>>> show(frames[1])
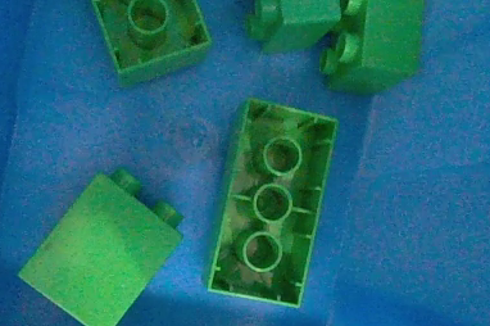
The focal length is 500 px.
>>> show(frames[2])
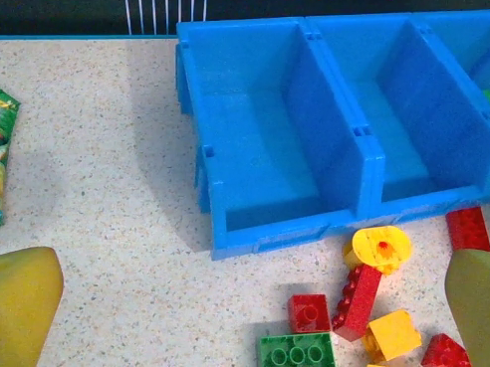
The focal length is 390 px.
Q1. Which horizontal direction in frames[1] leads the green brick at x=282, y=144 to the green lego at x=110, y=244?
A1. Left.

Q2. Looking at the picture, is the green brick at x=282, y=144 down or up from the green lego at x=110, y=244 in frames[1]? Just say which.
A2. Up.

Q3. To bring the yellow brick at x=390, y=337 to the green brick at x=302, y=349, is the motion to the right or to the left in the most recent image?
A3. Left.

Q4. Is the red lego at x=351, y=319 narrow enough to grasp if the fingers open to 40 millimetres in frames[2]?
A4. Yep.

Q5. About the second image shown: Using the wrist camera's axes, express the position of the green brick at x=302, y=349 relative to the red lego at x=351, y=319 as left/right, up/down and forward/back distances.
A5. Left: 45 millimetres / down: 21 millimetres / back: 10 millimetres.

